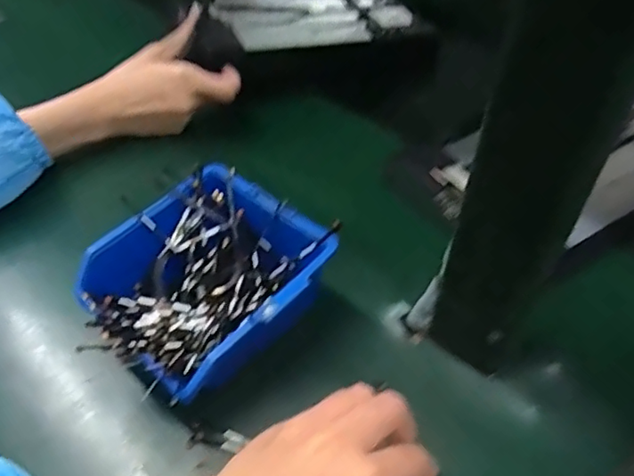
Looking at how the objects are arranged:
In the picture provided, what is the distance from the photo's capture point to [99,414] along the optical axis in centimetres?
32.4

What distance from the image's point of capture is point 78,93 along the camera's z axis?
0.454 meters

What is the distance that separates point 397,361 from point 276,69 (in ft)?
0.995

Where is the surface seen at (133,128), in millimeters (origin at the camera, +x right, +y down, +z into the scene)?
(-156, -93, 481)

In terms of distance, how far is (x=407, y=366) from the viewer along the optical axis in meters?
0.349

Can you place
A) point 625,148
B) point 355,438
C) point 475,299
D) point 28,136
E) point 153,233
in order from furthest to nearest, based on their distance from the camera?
point 625,148 → point 28,136 → point 153,233 → point 475,299 → point 355,438

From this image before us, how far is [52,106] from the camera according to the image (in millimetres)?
447

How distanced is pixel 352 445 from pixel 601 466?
0.451ft

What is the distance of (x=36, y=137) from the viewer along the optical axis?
1.435 ft

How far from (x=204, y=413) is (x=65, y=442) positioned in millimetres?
80

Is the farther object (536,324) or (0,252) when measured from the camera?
(0,252)

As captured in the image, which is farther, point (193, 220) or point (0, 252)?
point (0, 252)

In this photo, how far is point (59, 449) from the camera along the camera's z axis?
0.319m

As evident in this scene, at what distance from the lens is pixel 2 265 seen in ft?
1.473

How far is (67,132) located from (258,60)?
0.177 metres

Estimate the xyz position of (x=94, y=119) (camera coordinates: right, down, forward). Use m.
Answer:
(-0.182, -0.097, 0.461)

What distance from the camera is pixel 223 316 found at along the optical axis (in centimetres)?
33.2

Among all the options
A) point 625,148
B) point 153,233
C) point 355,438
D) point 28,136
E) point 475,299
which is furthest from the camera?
point 625,148

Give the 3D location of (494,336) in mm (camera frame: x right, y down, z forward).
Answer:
(94, 52, 314)

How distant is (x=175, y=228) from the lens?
369 millimetres

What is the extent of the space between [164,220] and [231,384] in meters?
0.111

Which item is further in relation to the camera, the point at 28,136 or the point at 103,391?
the point at 28,136

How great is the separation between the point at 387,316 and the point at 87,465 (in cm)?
19.9
